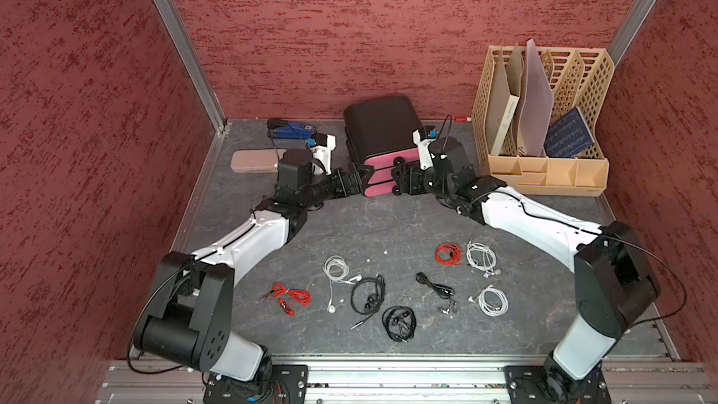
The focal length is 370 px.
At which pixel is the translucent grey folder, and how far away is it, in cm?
(534, 114), 104.5 cm
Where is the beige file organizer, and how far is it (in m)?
(535, 114), 1.040 m
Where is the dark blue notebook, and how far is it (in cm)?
(568, 135), 103.9 cm
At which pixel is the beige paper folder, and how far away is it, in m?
(509, 67), 1.053 m
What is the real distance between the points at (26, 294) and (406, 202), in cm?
78.4
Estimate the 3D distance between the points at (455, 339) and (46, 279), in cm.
77.4
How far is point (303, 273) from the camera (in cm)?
90.7
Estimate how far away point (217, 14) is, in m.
0.974
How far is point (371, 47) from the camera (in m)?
1.049
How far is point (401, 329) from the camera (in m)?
0.816
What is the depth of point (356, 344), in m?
0.808
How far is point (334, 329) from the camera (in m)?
0.826
